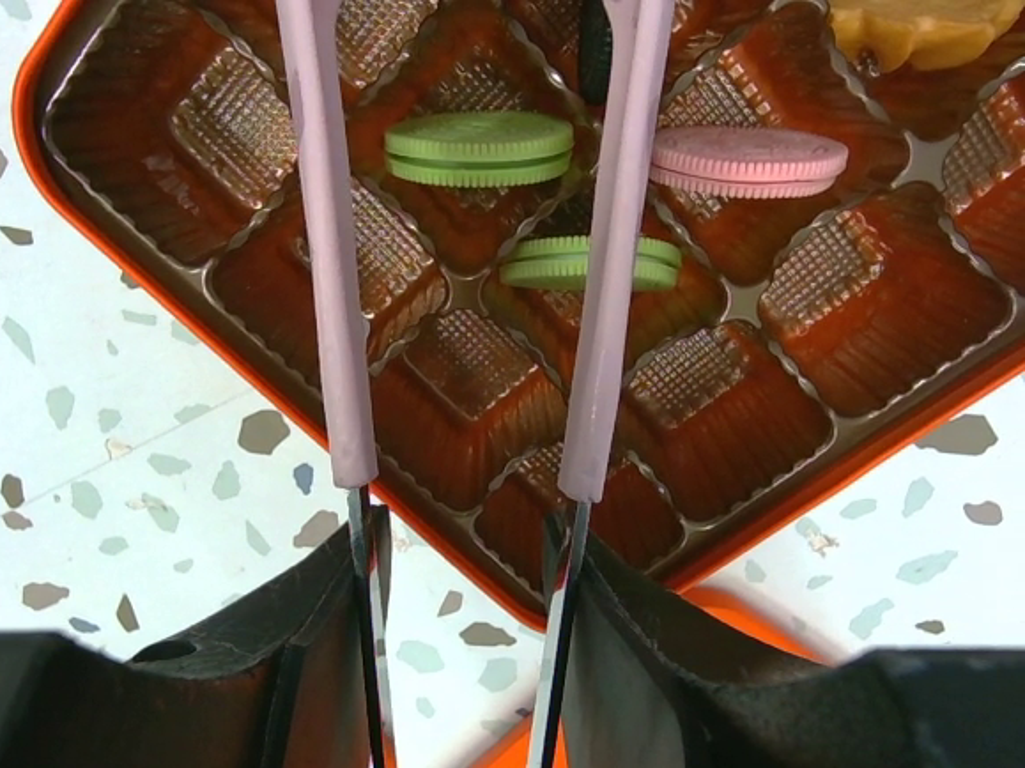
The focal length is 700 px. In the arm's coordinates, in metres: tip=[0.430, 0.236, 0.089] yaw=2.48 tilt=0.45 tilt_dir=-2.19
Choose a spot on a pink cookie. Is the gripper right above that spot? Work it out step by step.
Pink cookie: at (712, 160)
Where the gripper would land: (473, 399)
Offset right in the picture ≈ 0.051 m
Offset up in the picture ≈ 0.070 m
Picture right, in the arm's axes = (cos(yaw), sin(yaw)) = (cos(2.48), sin(2.48)) = (-0.789, 0.614)
Picture up, in the arm's axes = (-sin(yaw), cos(yaw)) = (-0.614, -0.789)
Move = offset right × picture right + offset up × picture up = 0.051 × (-0.789, 0.614) + 0.070 × (-0.614, -0.789) = (-0.083, -0.024) m
Target = tip + move = (0.430, 0.236) + (-0.083, -0.024) = (0.347, 0.212) m
Length of the move = √((-0.083)² + (-0.024)²) = 0.086 m
Lined up (within 0.02 m)? 0.086 ≥ 0.02, so no
